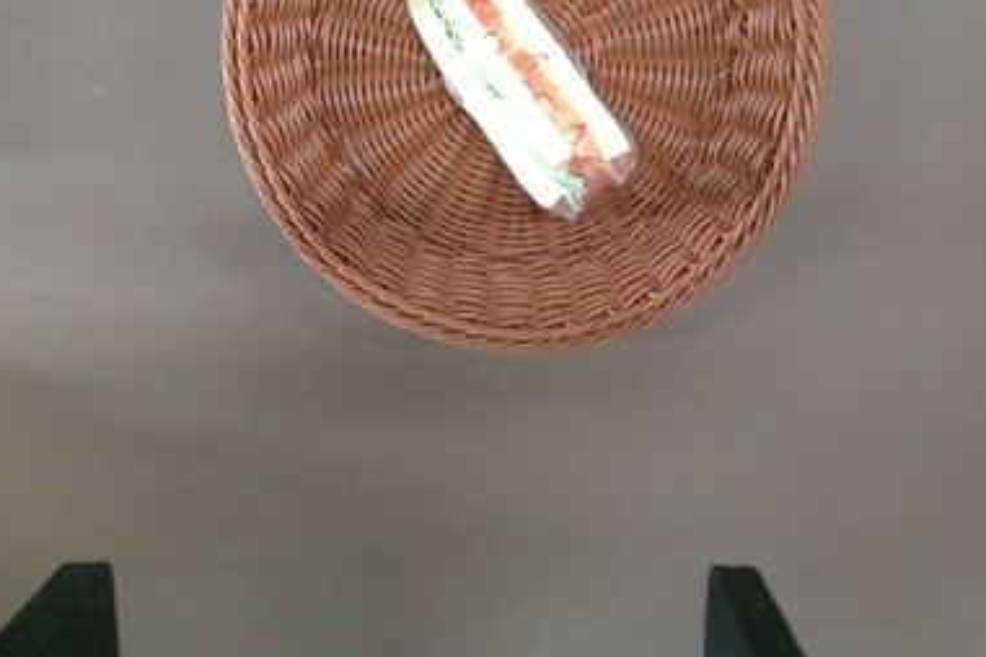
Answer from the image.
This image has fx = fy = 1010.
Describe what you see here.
A long packaged item in mostly white, orange and green wrapping lies in a round brown woven basket on a grey surface, with two dark gripper fingers at the bottom edge.
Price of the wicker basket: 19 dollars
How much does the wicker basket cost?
The wicker basket costs 19 dollars.
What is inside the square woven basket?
The woven basket is round, not square, and it holds a long item in a clear, shiny wrapper.
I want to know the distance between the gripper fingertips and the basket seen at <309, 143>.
394 mm
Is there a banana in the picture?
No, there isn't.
